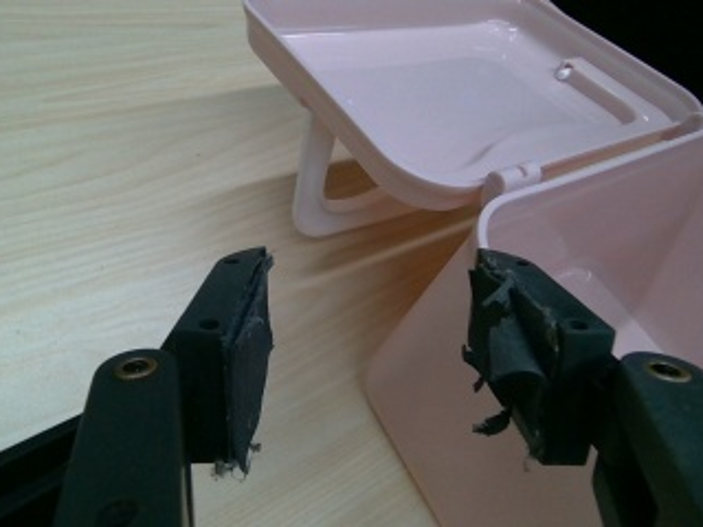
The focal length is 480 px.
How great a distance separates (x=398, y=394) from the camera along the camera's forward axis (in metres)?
0.213

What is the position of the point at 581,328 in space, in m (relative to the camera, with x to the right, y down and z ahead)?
(0.037, 0.010, 0.078)

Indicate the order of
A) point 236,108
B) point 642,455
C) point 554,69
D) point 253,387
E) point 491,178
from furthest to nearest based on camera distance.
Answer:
point 236,108 → point 554,69 → point 491,178 → point 253,387 → point 642,455

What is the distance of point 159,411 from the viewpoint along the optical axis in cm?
5.9

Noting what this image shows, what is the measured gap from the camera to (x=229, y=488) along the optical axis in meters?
0.201

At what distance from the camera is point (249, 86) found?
349 mm

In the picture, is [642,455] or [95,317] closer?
[642,455]

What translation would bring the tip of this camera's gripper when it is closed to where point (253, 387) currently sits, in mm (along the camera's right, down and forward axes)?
(-22, 15, -30)

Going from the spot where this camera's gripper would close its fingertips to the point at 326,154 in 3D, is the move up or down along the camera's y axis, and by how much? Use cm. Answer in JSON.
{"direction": "up", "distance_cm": 5.8}

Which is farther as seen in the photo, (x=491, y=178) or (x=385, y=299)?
(x=385, y=299)

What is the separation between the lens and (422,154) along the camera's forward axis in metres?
0.218

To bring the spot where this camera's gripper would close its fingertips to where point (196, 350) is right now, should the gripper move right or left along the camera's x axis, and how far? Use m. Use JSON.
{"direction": "left", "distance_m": 0.028}

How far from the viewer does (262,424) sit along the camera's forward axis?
0.220 meters

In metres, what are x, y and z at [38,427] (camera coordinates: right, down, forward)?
(-0.130, 0.068, 0.191)

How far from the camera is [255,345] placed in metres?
0.084

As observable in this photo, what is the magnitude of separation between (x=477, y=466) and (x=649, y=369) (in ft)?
0.420

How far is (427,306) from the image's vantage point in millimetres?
182

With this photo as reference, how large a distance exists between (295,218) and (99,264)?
10.3cm

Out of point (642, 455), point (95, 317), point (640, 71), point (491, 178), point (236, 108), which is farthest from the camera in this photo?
point (236, 108)

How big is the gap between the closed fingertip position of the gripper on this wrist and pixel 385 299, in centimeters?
16.8

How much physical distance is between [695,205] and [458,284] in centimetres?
20.2

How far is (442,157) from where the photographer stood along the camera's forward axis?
21.8 cm

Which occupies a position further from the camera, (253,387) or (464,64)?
(464,64)

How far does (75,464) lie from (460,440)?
159mm

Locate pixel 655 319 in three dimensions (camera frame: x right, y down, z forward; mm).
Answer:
(198, 37, 317)

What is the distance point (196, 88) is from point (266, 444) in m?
0.246

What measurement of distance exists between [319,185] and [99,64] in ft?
0.649
